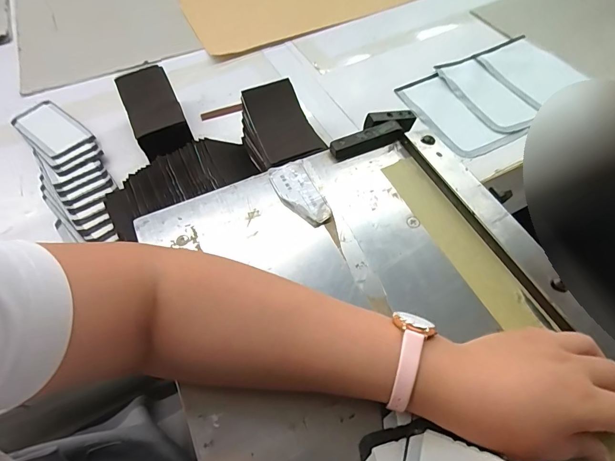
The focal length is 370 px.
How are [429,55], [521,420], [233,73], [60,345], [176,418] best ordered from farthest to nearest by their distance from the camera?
[429,55] > [233,73] > [176,418] > [521,420] > [60,345]

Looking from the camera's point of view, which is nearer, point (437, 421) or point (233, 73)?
point (437, 421)

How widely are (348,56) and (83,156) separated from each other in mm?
515

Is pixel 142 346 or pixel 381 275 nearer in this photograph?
pixel 142 346

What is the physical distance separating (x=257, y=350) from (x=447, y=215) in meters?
0.23

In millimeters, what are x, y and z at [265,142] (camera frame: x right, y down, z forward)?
(-69, -146, 619)

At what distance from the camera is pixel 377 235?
1.126 ft

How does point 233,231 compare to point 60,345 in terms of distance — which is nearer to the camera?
point 60,345

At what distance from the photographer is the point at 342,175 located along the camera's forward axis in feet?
1.25

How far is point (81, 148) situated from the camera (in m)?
0.57

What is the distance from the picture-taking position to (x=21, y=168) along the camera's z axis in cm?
57.4

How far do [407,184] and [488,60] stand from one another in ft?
1.49

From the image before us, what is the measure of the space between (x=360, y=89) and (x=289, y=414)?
2.314ft

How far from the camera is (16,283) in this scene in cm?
18.5

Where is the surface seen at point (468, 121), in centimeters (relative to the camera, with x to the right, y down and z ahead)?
(25.6, -17.3, 59.2)

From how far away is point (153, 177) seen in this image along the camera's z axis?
497 mm

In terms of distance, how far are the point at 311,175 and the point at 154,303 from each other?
0.667ft

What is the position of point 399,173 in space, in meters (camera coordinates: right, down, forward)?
(0.094, -0.059, 0.384)

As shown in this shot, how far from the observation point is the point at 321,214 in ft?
1.16

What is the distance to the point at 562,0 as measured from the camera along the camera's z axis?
804mm

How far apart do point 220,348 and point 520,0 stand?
37.08 inches

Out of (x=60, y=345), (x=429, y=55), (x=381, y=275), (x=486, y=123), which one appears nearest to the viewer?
(x=60, y=345)

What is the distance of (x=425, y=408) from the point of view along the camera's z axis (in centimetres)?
23.3
